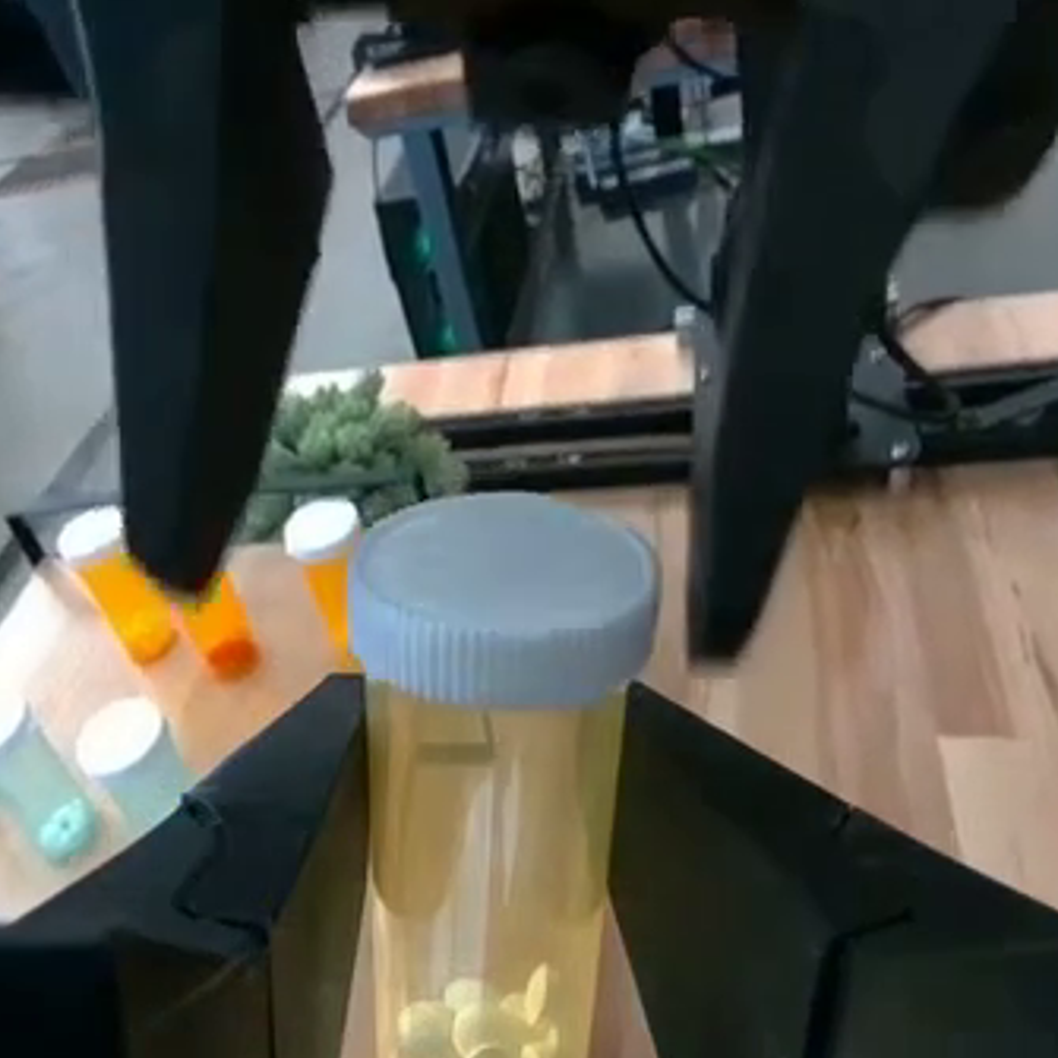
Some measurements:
Input: What's the range from the camera to the yellow medicine bottle at (93, 525)?
A. 190 mm
B. 392 mm
Output: B. 392 mm
Input: is the white cap at (500, 576) thinner than 10 mm across
A. No
B. Yes
Output: A. No
Input: Estimate, in the real 3D scene, the distance from the white cap at (500, 576) to the yellow medicine bottle at (93, 525).
A. 329 mm
B. 76 mm
C. 124 mm
D. 202 mm
Output: A. 329 mm
